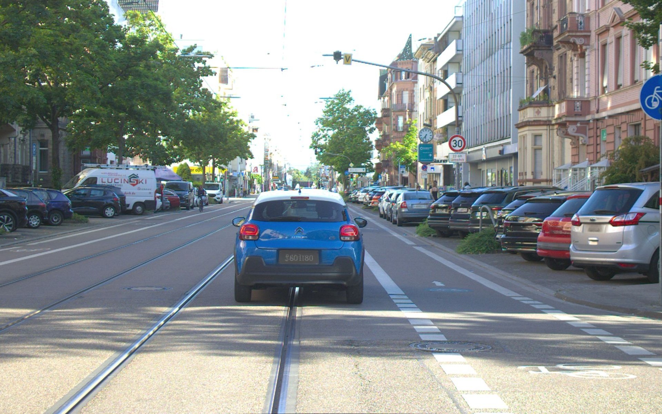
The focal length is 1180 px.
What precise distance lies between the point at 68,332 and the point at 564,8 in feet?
173

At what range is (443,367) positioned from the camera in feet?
33.0

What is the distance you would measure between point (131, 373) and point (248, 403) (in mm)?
1622

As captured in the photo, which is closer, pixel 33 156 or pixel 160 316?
pixel 160 316

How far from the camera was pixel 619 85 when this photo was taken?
163 ft

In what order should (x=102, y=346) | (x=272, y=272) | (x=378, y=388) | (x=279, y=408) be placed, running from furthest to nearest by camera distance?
(x=272, y=272) > (x=102, y=346) > (x=378, y=388) > (x=279, y=408)

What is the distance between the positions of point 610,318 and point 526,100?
60.1 m

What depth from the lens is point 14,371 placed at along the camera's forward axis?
32.3 feet

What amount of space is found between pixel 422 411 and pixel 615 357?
10.9 ft

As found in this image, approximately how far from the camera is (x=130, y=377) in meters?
9.60

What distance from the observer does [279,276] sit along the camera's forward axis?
47.9 ft

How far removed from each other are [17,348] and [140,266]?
11.4 m

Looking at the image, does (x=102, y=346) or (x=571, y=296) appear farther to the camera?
(x=571, y=296)

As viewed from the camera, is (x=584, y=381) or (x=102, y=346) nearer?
(x=584, y=381)

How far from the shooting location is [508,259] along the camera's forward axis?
2676 cm

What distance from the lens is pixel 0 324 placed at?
13.1 metres

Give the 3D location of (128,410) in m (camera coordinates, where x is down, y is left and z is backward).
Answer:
(1.42, 1.38, -8.10)

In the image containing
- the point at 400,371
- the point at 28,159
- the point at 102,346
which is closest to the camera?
the point at 400,371

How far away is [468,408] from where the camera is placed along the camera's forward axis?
8.25 m

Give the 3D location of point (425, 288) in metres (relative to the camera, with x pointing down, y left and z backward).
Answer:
(1.34, -1.52, -18.66)

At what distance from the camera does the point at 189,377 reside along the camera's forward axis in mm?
9630

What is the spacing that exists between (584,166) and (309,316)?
39432 mm

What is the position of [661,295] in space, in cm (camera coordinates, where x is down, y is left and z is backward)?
(130, -471, -1672)
